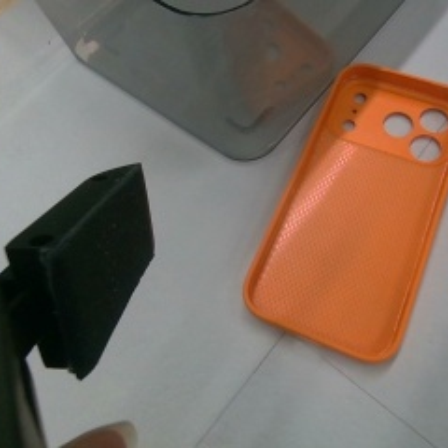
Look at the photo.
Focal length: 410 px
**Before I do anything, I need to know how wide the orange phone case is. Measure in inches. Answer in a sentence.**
Measured across, the orange phone case comes to 3.0in.

